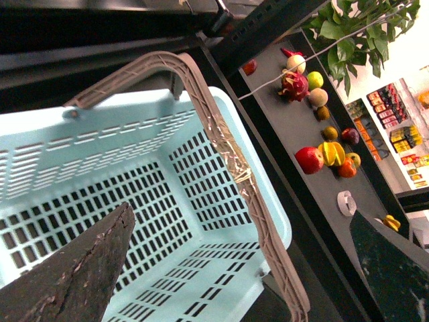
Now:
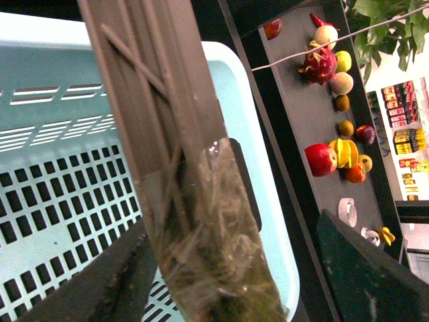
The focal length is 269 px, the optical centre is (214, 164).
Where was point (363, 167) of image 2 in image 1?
[352, 162]
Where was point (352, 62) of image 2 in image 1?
[324, 79]
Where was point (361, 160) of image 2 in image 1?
[350, 157]
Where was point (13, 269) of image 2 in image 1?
hidden
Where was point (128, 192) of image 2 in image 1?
[167, 191]
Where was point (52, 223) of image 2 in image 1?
hidden
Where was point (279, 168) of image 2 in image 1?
[273, 167]
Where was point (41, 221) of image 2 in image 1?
hidden
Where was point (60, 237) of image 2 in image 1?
hidden
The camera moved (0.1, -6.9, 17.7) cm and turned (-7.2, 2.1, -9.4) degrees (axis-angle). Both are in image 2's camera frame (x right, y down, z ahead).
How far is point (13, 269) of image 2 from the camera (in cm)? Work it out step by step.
Same point in image 1: hidden, so can't triangulate
Depth ~ 26.7 cm
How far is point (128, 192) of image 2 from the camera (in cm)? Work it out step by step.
Same point in image 1: (167, 191)
Lens distortion: small
Corrected for the turn = (167, 191) rotated by (7.2, -2.1, 9.4) degrees = (156, 148)
Disparity in y = 148 - 192 = -44 px
Pixels from centre = 148 - 164 = -16 px
Depth = (focal length * move down - pixels from centre * move ahead) / disparity = (269 * (-6.9) - (-16) * 17.7) / (-44) = (-1856.1 - (-283.2)) / (-44) = -1572.9 / (-44) = 35.7 cm
